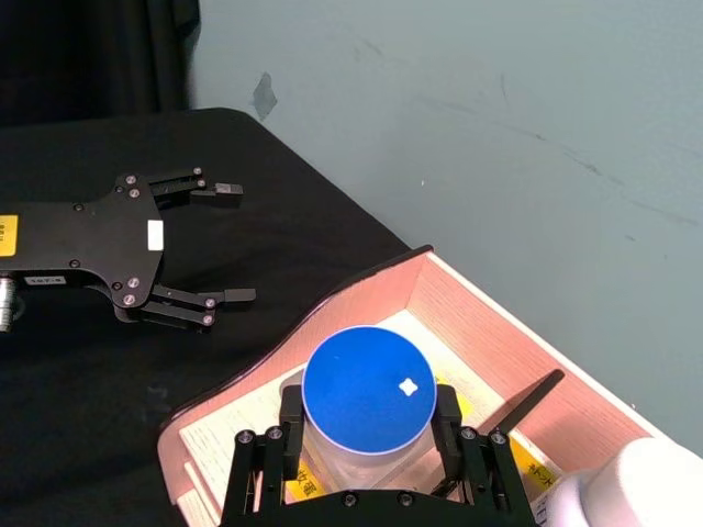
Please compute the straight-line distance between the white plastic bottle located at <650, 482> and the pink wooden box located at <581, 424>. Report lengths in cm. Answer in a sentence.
Between the white plastic bottle located at <650, 482> and the pink wooden box located at <581, 424>, the distance is 11.8 cm.

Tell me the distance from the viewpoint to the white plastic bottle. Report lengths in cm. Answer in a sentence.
The picture puts the white plastic bottle at a depth of 12.8 cm.

